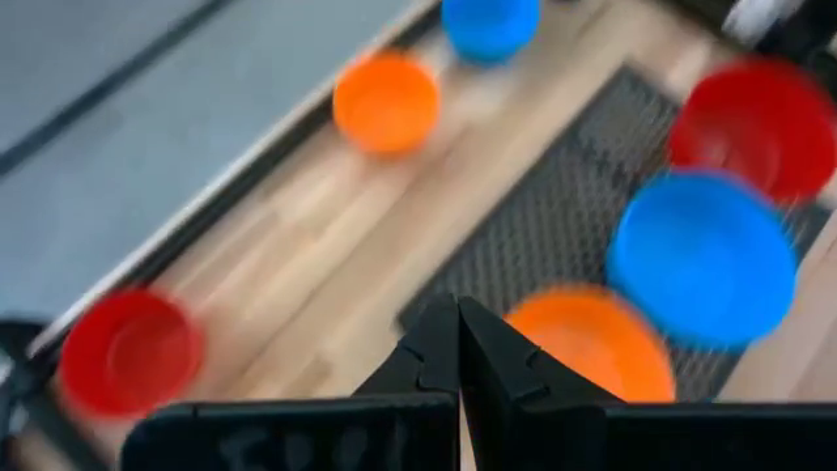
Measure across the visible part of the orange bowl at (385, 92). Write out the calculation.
Physical size ≈ 12.1 cm
Opposite edges: (351, 68), (423, 140)
Size in the image = √((423 − 351)² + (140 − 68)²) = 102 px
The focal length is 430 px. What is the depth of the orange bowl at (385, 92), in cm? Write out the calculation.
Depth = focal length × physical size / size in the image = 430 × 12.1 / 102 = 51.0 cm
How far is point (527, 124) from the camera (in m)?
0.519
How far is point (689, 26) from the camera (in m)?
0.568
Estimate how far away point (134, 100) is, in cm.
144.0
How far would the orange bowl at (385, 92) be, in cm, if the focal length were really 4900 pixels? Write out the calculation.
Depth = focal length × physical size / size in the image = 4900 × 12.1 / 102 = 581.3 cm
